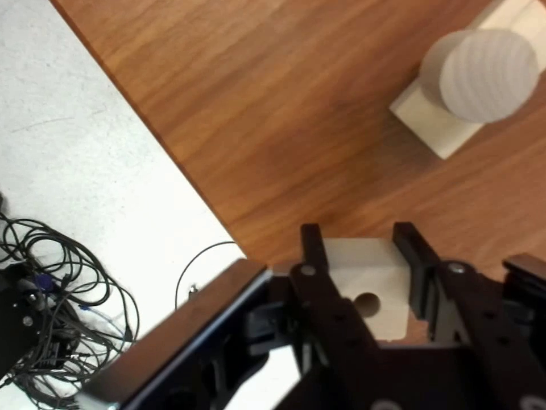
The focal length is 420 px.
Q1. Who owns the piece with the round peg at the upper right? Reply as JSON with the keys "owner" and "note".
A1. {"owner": null, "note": "The photo doesn't show who owns it."}

Q2. Camera distance of the spot at (367, 256) (cm)?
A2. 15 centimetres

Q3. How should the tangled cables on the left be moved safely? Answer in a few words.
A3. Gently, without yanking them

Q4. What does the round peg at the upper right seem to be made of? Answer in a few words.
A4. Light-coloured wood

Q5. Which object lies further away from the lens, the point at (34, 158) or the point at (211, 103)?
A5. The point at (34, 158)

